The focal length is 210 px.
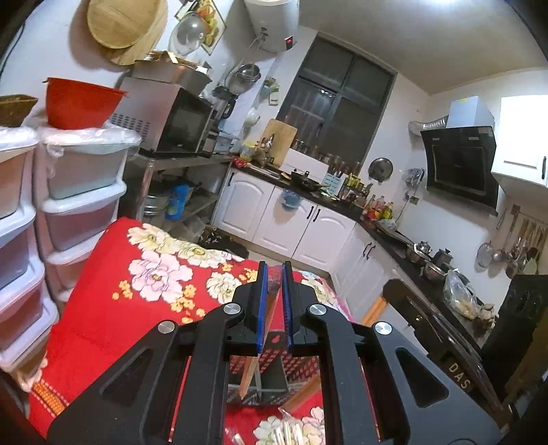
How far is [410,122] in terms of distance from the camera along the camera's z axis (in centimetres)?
202.9

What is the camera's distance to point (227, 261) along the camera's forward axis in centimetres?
64.3

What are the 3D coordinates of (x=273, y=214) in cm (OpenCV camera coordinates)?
(-0.3, -3.8, 188.3)

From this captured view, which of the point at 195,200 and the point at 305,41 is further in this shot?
the point at 305,41

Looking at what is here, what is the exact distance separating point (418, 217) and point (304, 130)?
5.197 feet

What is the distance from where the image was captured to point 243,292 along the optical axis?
0.306 ft

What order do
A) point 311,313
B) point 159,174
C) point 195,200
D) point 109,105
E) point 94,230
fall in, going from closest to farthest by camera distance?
1. point 311,313
2. point 109,105
3. point 94,230
4. point 159,174
5. point 195,200

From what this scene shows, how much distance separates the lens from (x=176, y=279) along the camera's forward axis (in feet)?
1.54

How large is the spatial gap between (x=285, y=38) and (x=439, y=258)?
213.6 centimetres

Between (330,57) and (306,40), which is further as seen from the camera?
(330,57)

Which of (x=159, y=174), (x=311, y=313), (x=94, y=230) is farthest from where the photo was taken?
(x=159, y=174)

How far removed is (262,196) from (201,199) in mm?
531

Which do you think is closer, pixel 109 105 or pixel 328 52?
pixel 109 105

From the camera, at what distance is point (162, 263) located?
488 millimetres

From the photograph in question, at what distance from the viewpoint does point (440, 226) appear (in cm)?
137.7

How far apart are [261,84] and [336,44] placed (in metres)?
1.28

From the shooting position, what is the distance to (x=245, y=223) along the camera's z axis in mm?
1931

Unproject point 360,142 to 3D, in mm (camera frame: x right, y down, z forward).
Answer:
(1040, -912, 2256)

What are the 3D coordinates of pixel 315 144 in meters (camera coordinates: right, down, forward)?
(0.487, -0.863, 2.316)

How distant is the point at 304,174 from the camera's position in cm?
225.0

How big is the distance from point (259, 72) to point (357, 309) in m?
2.17

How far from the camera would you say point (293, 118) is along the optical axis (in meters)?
2.31

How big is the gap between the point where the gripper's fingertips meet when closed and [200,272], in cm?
45.9

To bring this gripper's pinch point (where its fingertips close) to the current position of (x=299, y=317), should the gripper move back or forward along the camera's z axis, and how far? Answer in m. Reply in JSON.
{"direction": "back", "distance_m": 0.053}

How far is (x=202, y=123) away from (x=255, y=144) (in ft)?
4.21

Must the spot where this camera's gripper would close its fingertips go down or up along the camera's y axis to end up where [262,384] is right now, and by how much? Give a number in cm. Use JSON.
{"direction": "down", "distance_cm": 24.1}

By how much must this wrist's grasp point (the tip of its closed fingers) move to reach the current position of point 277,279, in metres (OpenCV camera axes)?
(0.002, 0.001, -0.011)
